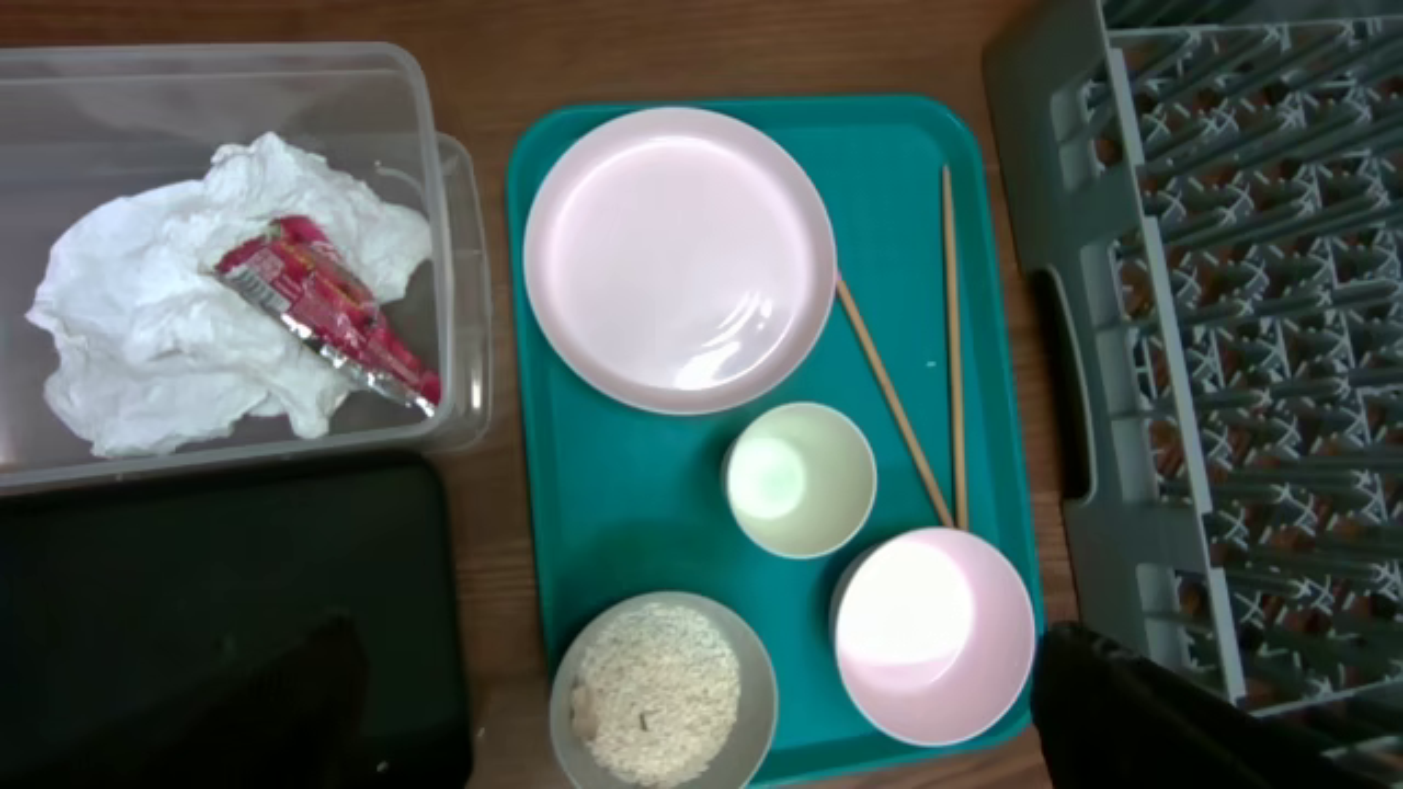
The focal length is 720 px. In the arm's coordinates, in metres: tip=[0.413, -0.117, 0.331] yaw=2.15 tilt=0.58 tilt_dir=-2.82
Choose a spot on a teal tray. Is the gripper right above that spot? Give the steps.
Teal tray: at (641, 535)
Where the gripper would land: (606, 509)
Offset right in the picture ≈ 0.021 m
Offset up in the picture ≈ -0.015 m
Picture right, in the arm's axes = (cos(yaw), sin(yaw)) = (cos(2.15), sin(2.15)) = (-0.547, 0.837)
Picture up, in the arm's axes = (-sin(yaw), cos(yaw)) = (-0.837, -0.547)
Move = offset right · picture right + offset up · picture up = 0.021 · (-0.547, 0.837) + (-0.015) · (-0.837, -0.547) = (0.001, 0.026) m
Target = tip + move = (0.413, -0.117) + (0.001, 0.026) = (0.414, -0.091) m
Length of the move = √(0.001² + 0.026²) = 0.026 m
Lined up (within 0.02 m)? 0.026 ≥ 0.02, so no
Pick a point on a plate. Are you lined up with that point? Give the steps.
Plate: at (680, 253)
Where the gripper would land: (606, 509)
Offset right in the picture ≈ 0.041 m
Offset up in the picture ≈ 0.155 m
Picture right, in the arm's axes = (cos(yaw), sin(yaw)) = (cos(2.15), sin(2.15)) = (-0.547, 0.837)
Picture up, in the arm's axes = (-sin(yaw), cos(yaw)) = (-0.837, -0.547)
Move = offset right · picture right + offset up · picture up = 0.041 · (-0.547, 0.837) + 0.155 · (-0.837, -0.547) = (-0.152, -0.050) m
Target = tip + move = (0.413, -0.117) + (-0.152, -0.050) = (0.261, -0.167) m
Length of the move = √((-0.152)² + (-0.050)²) = 0.160 m
Lined up (within 0.02 m)? 0.160 ≥ 0.02, so no
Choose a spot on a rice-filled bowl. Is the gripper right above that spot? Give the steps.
Rice-filled bowl: at (665, 693)
Where the gripper would land: (606, 509)
Offset right in the picture ≈ 0.035 m
Offset up in the picture ≈ -0.103 m
Picture right, in the arm's axes = (cos(yaw), sin(yaw)) = (cos(2.15), sin(2.15)) = (-0.547, 0.837)
Picture up, in the arm's axes = (-sin(yaw), cos(yaw)) = (-0.837, -0.547)
Move = offset right · picture right + offset up · picture up = 0.035 · (-0.547, 0.837) + (-0.103) · (-0.837, -0.547) = (0.067, 0.086) m
Target = tip + move = (0.413, -0.117) + (0.067, 0.086) = (0.480, -0.031) m
Length of the move = √(0.067² + 0.086²) = 0.109 m
Lined up (within 0.02 m)? 0.109 ≥ 0.02, so no
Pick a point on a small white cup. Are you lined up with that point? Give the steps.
Small white cup: at (801, 467)
Where the gripper would land: (606, 509)
Offset right in the picture ≈ 0.115 m
Offset up in the picture ≈ 0.026 m
Picture right, in the arm's axes = (cos(yaw), sin(yaw)) = (cos(2.15), sin(2.15)) = (-0.547, 0.837)
Picture up, in the arm's axes = (-sin(yaw), cos(yaw)) = (-0.837, -0.547)
Move = offset right · picture right + offset up · picture up = 0.115 · (-0.547, 0.837) + 0.026 · (-0.837, -0.547) = (-0.085, 0.082) m
Target = tip + move = (0.413, -0.117) + (-0.085, 0.082) = (0.328, -0.035) m
Length of the move = √((-0.085)² + 0.082²) = 0.118 m
Lined up (within 0.02 m)? 0.118 ≥ 0.02, so no
